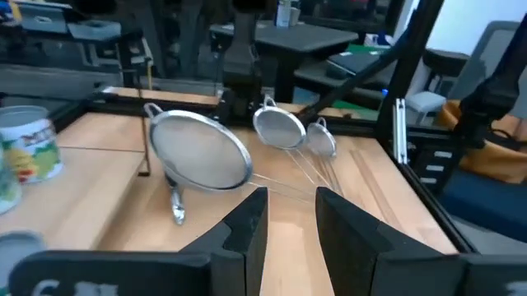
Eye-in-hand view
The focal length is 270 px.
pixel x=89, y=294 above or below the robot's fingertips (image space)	below
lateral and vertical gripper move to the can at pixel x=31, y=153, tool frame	left 0.303 m, then down 0.060 m
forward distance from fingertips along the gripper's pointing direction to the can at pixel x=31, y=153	0.210 m
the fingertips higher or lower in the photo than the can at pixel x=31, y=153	lower
